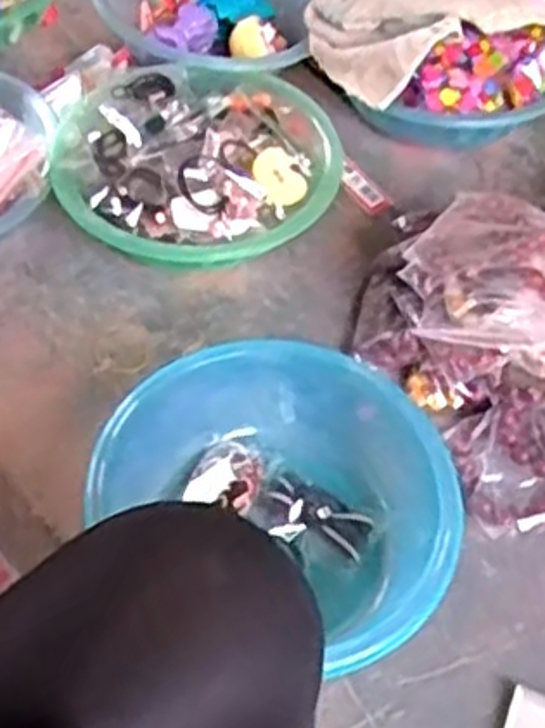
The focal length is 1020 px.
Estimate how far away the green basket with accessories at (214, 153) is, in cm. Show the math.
Endpoints: (47, 167), (343, 167)
Real size ≈ 25.1 cm
Apparent size = 343 - 47 = 296 px
Depth = focal length · real size / apparent size = 1020 · 25.1 / 296 = 86.5 cm
